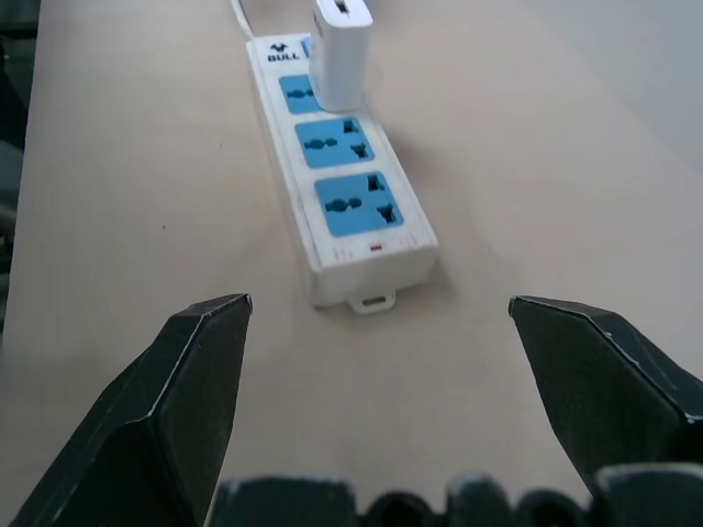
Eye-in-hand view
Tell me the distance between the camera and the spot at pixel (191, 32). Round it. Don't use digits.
Thirteen inches

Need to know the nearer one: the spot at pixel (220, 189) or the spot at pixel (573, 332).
The spot at pixel (573, 332)

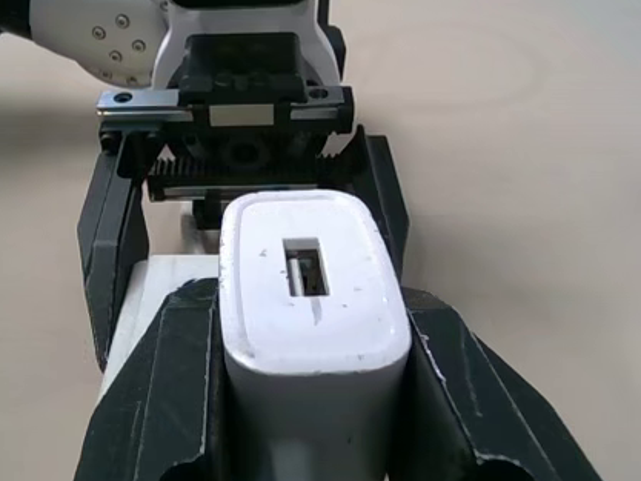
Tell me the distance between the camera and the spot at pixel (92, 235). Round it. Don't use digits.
Six inches

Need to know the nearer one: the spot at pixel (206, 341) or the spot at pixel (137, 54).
The spot at pixel (206, 341)

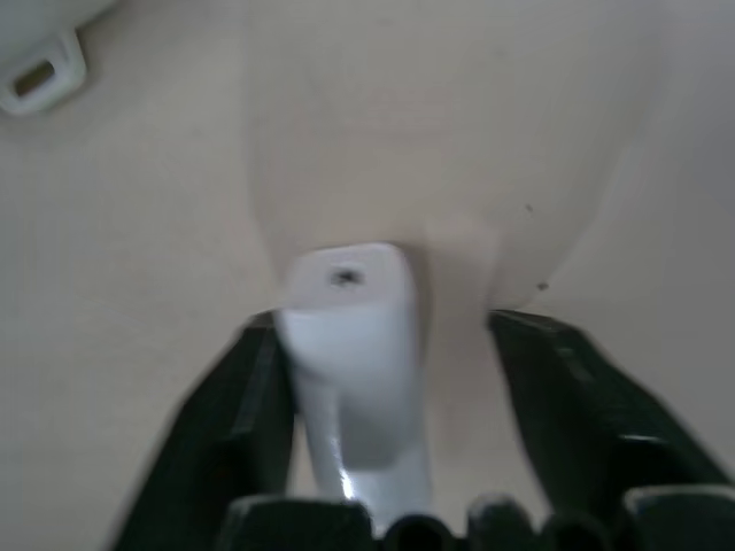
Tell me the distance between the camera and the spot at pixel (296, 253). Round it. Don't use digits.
Five inches

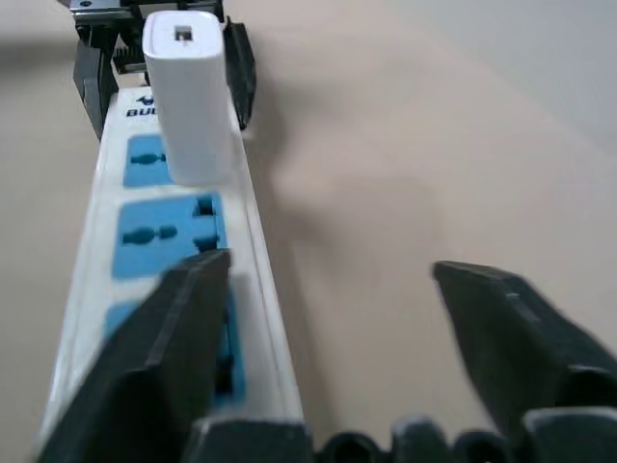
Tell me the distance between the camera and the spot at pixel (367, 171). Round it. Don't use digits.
Eight inches

